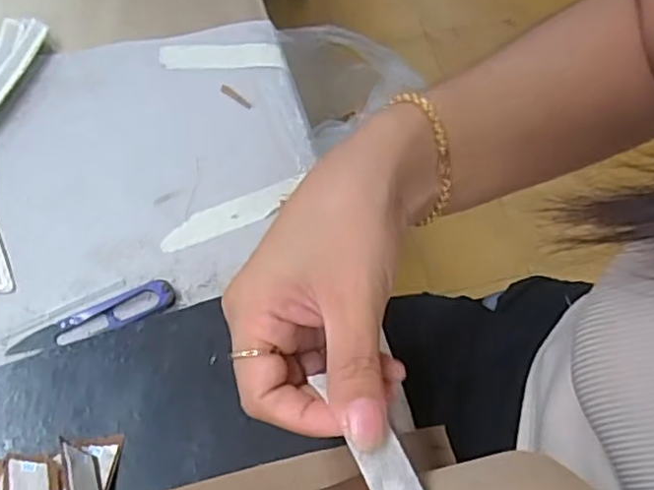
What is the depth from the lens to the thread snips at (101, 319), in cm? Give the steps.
Edges: (4, 353), (174, 289)
True span across the line of sight ≈ 10.7 cm
Span in the image = √((174 − 4)² + (353 − 289)²) = 182 px
Focal length ≈ 660 px
Depth = focal length × true span ÷ span in the image = 660 × 10.7 ÷ 182 = 38.8 cm
